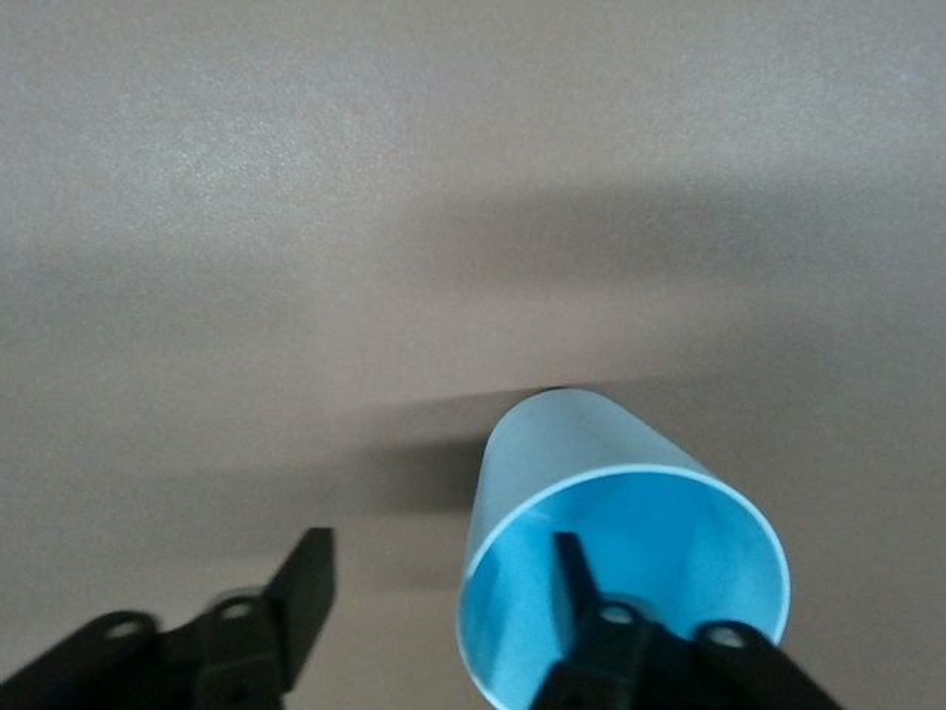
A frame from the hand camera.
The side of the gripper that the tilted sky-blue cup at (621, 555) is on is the right.
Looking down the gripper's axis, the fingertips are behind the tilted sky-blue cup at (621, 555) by 0.027 metres.
